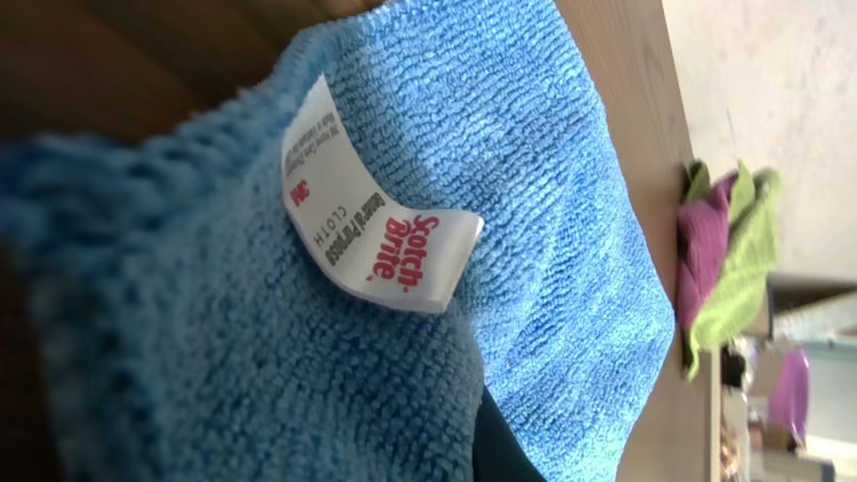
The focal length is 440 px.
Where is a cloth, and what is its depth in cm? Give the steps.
Position in the image: (733, 303)
Endpoints: (716, 348), (771, 171)
Apparent size = sqrt((771 - 716)^2 + (348 - 171)^2) = 185 px
Physical size: about 23.6 cm
Depth = focal length * physical size / apparent size = 440 * 23.6 / 185 = 56.1 cm
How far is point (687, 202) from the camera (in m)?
0.522
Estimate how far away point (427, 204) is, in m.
0.102
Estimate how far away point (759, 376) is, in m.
1.109
